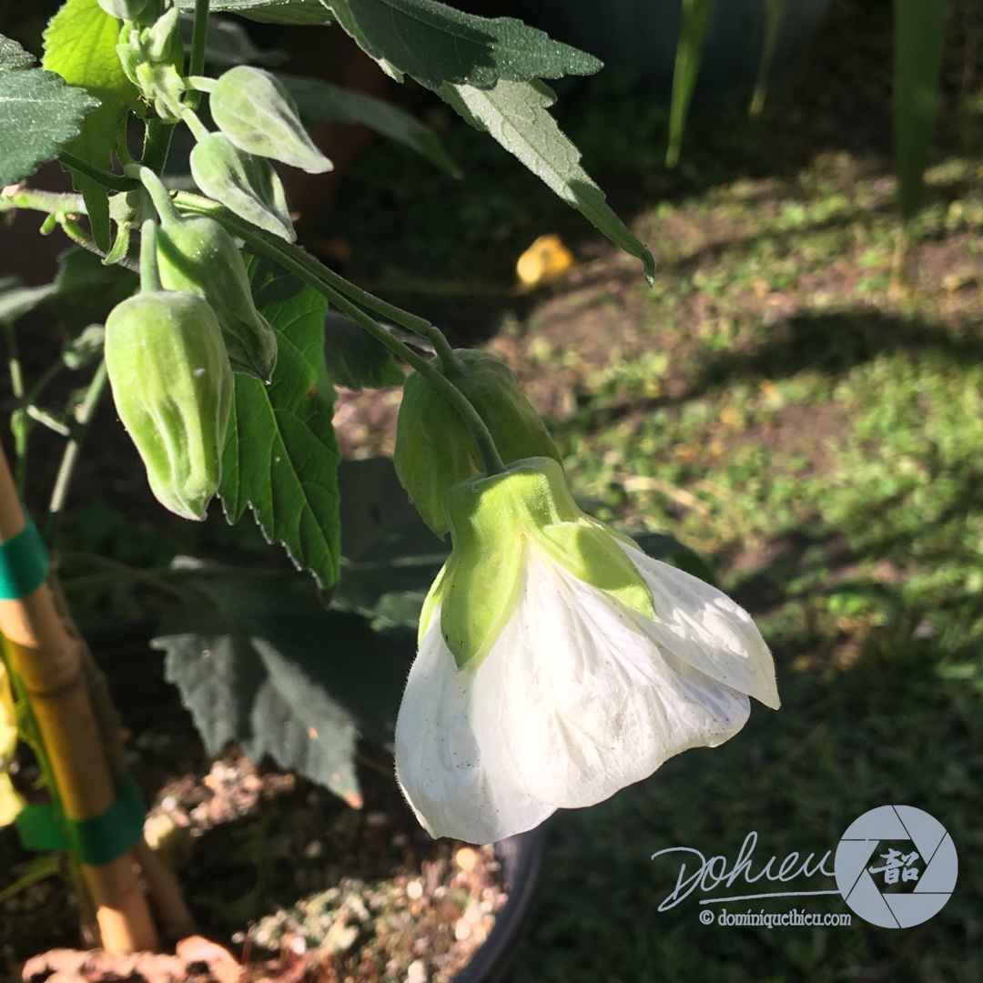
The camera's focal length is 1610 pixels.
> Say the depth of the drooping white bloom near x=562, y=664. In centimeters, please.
22.1
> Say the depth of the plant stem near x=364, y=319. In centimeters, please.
23.5
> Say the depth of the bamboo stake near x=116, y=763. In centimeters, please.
32.7
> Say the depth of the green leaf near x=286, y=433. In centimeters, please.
27.6
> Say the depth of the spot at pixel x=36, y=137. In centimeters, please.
22.3
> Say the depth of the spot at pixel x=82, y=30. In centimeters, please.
24.8
